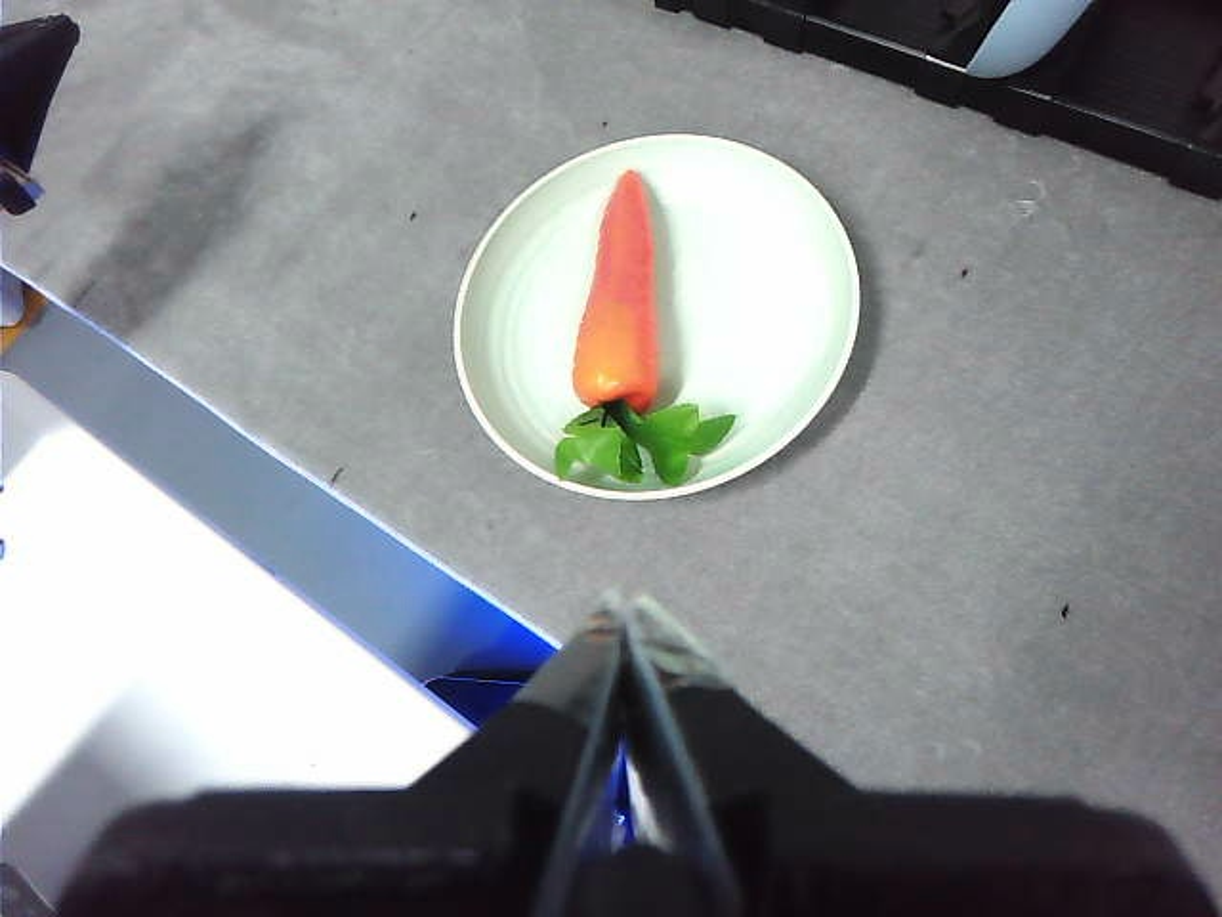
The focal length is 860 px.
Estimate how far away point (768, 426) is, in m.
0.395
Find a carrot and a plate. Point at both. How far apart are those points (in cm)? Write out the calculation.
Carrot: pixel (617, 339), depth: about 39.3 cm
Plate: pixel (757, 266), depth: about 43.3 cm
Difference in the image plane: about 8.1 cm
Depth difference = 43.3 - 39.3 = 4.0 cm
Straight-line distance = sqrt(difference in the image plane^2 + depth difference^2) = sqrt(8.1^2 + 4.0^2) = 9.0 cm
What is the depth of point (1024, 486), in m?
0.375
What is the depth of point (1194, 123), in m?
0.405
